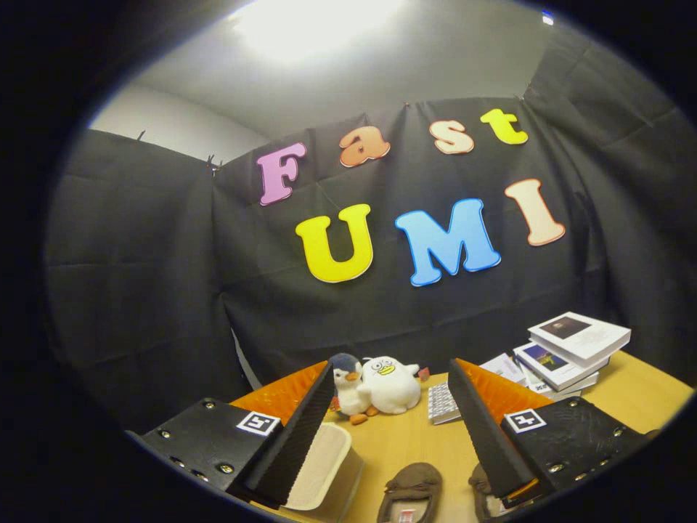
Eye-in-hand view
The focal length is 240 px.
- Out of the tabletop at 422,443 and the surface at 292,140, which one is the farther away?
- Probably the surface at 292,140.
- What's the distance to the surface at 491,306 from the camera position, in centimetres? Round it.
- Approximately 73 centimetres.
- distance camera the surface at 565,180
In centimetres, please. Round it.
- 61 centimetres or so.
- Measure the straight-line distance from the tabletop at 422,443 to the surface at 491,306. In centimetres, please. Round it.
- Approximately 60 centimetres.
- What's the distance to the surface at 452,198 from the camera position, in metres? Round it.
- Roughly 0.80 metres from the viewpoint.
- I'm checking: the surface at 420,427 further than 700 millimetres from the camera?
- No.
